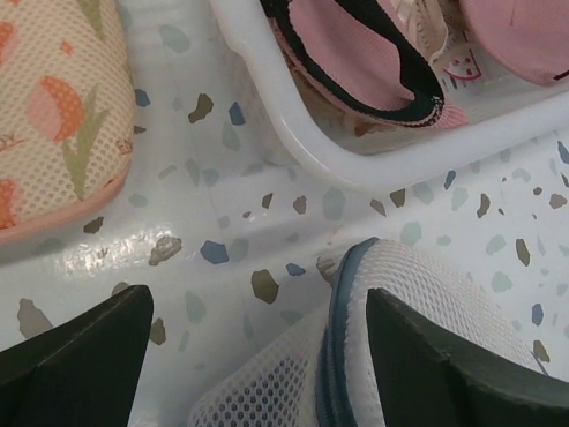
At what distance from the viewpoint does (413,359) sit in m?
0.098

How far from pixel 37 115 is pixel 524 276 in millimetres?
320

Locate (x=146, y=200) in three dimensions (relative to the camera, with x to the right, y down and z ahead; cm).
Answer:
(-7.0, -0.7, 22.8)

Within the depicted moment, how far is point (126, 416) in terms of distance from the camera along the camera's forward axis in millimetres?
122

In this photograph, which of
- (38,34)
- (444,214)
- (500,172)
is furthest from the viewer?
(500,172)

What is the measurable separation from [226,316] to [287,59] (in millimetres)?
132

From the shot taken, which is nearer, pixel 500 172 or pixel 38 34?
pixel 38 34

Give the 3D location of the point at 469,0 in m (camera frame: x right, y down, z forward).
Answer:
(0.115, -0.132, 0.281)

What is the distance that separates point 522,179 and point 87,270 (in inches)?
12.13

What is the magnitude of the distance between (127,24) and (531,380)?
0.805 feet

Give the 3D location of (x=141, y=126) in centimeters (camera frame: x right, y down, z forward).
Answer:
(-7.4, -4.5, 23.4)

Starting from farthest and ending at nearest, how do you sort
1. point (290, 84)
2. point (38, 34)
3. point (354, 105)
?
point (38, 34) > point (354, 105) > point (290, 84)

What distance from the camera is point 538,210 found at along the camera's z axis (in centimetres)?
34.2

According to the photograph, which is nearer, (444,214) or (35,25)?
(35,25)

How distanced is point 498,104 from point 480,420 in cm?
32.9

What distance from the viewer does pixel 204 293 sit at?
0.230 meters

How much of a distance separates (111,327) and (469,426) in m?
0.084

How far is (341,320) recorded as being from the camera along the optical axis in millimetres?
164

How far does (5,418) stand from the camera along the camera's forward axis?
0.068m

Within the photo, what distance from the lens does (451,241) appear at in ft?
0.990

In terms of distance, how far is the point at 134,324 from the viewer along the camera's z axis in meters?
0.130

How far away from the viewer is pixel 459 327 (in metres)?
0.196

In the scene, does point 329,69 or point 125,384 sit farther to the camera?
point 329,69
